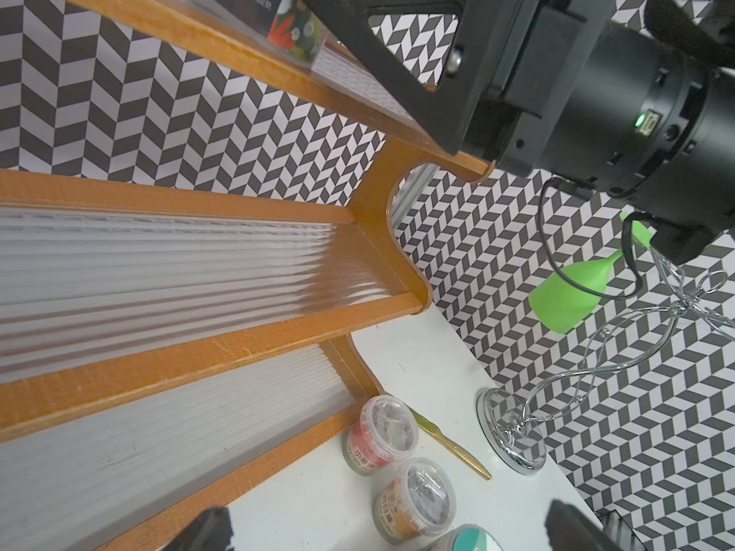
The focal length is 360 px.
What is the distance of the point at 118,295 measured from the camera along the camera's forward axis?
0.686ft

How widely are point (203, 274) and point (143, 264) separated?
0.121 feet

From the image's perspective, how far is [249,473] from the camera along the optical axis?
1.023ft

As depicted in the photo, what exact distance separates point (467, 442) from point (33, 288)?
53.5 cm

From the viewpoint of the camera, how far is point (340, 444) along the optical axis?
15.91 inches

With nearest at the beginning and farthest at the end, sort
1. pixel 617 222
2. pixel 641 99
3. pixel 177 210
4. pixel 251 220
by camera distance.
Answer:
pixel 641 99, pixel 177 210, pixel 251 220, pixel 617 222

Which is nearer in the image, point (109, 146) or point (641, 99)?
point (641, 99)

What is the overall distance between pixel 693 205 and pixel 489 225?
1.963ft

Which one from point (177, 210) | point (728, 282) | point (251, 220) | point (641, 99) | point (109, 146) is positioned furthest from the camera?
point (728, 282)

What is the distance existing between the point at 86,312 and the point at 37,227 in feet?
0.199

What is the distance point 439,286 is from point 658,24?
67.2 cm

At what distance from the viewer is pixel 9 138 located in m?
0.367

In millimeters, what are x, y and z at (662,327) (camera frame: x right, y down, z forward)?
(454, 76, 556)

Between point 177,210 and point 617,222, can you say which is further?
point 617,222

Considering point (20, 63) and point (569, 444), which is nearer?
point (20, 63)

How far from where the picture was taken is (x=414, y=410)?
1.674ft

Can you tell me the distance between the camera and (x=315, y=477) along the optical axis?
1.187 ft

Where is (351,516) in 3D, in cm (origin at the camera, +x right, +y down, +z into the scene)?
(-1.6, 23.3, 35.5)

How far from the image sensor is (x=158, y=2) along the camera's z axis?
119mm

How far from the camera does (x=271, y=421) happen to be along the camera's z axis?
372 mm

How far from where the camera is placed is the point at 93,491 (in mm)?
252

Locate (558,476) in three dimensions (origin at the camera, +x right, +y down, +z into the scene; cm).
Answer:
(33.5, 33.2, 61.3)

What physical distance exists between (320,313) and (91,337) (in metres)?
0.148
